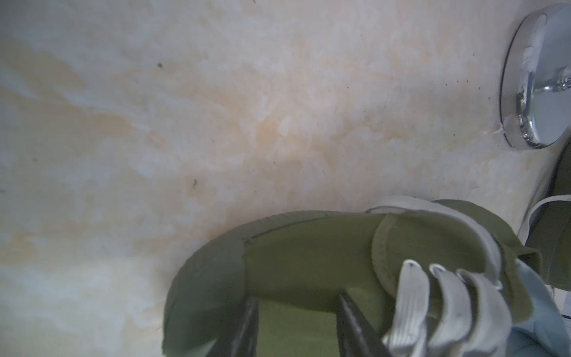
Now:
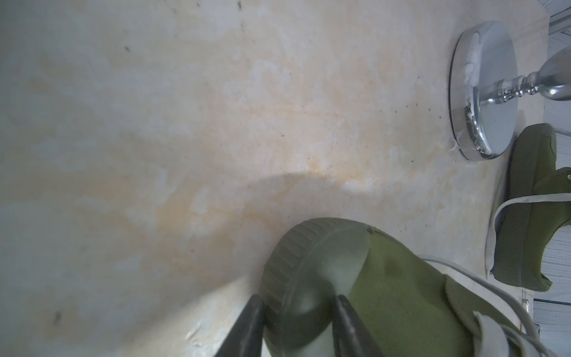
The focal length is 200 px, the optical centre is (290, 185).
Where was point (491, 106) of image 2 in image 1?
[546, 94]
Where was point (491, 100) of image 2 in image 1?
[547, 88]
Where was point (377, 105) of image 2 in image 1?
[429, 75]
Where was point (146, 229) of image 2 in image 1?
[249, 137]
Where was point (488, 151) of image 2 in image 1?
[535, 139]
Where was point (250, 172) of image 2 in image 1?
[320, 112]
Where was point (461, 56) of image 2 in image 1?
[522, 39]
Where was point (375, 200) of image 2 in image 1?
[414, 161]
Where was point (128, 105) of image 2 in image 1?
[250, 43]
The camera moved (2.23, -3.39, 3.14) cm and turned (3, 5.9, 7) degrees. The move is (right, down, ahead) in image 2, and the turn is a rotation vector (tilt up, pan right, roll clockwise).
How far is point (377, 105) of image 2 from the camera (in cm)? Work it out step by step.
In image 1: (429, 75)
Lens distortion: small, but non-square pixels can throw off triangulation
Estimated depth ≈ 15.7 cm
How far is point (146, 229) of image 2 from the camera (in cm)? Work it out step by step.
In image 1: (249, 137)
Lens distortion: small
With the camera's turn undone = (249, 137) rotated by (-3, -5.9, -7) degrees = (223, 153)
Disparity in x = 223 − 146 = 77 px
Pixels from centre = 223 − 290 = -67 px
Depth = (focal length × move right − pixels from centre × move ahead) / disparity = (200 × 2.23 − (-67) × 3.14) / 77 = (446 − (-210.38)) / 77 = 656.38 / 77 = 8.5 cm
